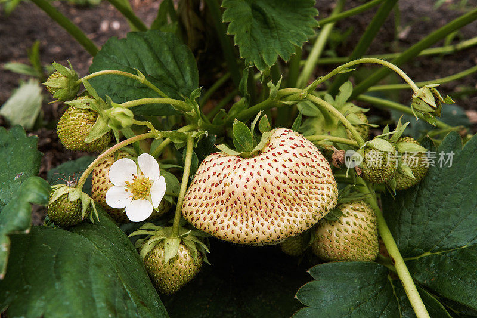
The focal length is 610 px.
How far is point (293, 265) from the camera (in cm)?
27.1
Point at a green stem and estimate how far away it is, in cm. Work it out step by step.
Pixel: (396, 255)
Opposite edges: (360, 178), (423, 317)
Size in pixels = √((423 - 360)² + (317 - 178)²) = 153 px
Physical size ≈ 5.8 cm
Depth = focal length · physical size / size in pixels = 610 · 5.8 / 153 = 23.1 cm
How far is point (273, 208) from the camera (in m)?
0.207
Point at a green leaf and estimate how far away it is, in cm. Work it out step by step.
Pixel: (358, 293)
Opposite edges: (300, 288), (441, 305)
Size in pixels = √((441 - 300)² + (305 - 288)²) = 142 px
Physical size ≈ 5.3 cm
Depth = focal length · physical size / size in pixels = 610 · 5.3 / 142 = 22.8 cm
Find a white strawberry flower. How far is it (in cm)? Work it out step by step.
Pixel: (136, 187)
Opposite edges: (133, 221), (140, 154)
Size in pixels = √((140 - 133)² + (221 - 154)²) = 67 px
Physical size ≈ 2.4 cm
Depth = focal length · physical size / size in pixels = 610 · 2.4 / 67 = 21.9 cm
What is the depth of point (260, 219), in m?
0.206
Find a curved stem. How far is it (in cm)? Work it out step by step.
Pixel: (374, 62)
Opposite edges: (319, 77), (410, 77)
Size in pixels = 410 - 319 = 91 px
Physical size ≈ 3.1 cm
Depth = focal length · physical size / size in pixels = 610 · 3.1 / 91 = 20.8 cm
